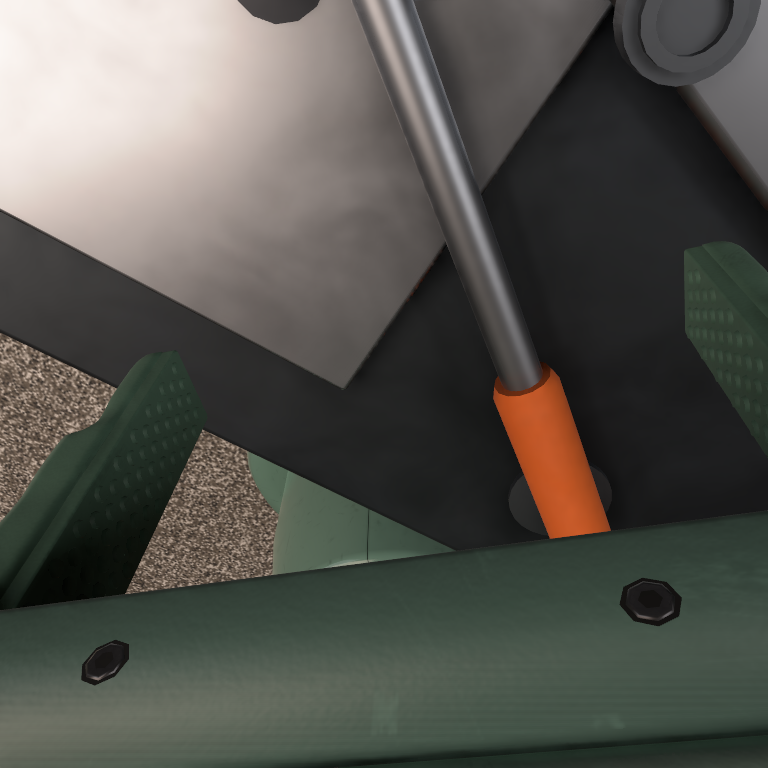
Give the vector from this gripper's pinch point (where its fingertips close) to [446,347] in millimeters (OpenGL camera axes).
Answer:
(16, 5, -121)

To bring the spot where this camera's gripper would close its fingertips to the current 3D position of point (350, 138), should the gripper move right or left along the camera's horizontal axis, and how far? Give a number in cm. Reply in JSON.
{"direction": "left", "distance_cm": 2.0}

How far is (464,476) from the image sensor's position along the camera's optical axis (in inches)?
12.17

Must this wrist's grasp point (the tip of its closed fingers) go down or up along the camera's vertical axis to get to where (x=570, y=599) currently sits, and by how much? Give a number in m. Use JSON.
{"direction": "down", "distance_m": 0.028}

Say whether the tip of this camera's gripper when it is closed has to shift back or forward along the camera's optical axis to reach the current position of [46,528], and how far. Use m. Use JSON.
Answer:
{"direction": "back", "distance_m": 0.043}

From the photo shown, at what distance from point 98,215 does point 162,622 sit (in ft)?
0.682

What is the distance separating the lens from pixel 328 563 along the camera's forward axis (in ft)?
2.441

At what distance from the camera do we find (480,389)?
28.3cm

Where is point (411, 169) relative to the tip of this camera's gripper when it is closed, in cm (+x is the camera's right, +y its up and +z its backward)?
(0.0, 6.2, -7.4)

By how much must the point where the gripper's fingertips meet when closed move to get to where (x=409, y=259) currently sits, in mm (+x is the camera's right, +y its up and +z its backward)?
(0, 35, -92)

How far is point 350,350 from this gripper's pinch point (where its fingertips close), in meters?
0.116

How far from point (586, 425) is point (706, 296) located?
6.64 inches

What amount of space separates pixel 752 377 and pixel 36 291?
0.838ft

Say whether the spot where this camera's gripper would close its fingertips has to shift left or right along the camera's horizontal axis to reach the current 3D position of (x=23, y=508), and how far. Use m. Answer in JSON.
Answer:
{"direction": "left", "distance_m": 0.070}

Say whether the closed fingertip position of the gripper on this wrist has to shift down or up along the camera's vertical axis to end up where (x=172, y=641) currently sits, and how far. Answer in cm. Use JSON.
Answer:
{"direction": "down", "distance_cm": 3.4}

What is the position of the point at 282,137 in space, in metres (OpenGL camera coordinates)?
(-0.033, 0.081, -0.223)

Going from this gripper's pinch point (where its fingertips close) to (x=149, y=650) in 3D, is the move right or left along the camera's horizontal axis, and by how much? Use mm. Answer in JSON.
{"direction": "left", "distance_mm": 31}

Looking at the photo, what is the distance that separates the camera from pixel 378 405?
0.953 ft

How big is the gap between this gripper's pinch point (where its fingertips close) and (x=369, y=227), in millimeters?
98

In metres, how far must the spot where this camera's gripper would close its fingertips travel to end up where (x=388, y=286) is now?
0.102
